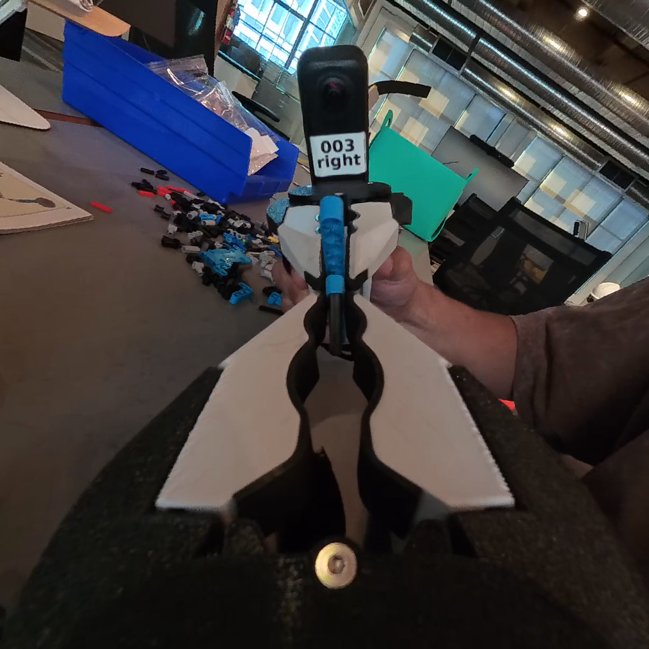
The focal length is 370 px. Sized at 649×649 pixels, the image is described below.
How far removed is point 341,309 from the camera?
140 mm

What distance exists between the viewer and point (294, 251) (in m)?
0.18

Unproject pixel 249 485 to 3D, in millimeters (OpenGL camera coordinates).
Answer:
(-13, -29, -66)

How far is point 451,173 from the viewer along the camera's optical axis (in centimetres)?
133.2

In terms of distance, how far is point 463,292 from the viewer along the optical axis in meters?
1.44

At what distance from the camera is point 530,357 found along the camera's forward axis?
366 mm

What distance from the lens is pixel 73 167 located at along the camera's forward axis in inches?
15.41

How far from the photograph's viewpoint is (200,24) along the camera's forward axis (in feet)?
5.15

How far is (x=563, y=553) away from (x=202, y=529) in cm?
5.7

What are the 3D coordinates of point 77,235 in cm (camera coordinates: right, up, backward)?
(-19.4, 7.0, -30.1)

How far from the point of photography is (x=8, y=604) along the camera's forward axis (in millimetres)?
123

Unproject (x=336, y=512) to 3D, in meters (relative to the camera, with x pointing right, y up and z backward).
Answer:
(0.008, -0.111, -0.214)

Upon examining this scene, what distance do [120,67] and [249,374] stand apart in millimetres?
573

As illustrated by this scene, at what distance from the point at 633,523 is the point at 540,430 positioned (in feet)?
0.38

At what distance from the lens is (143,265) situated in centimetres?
31.4
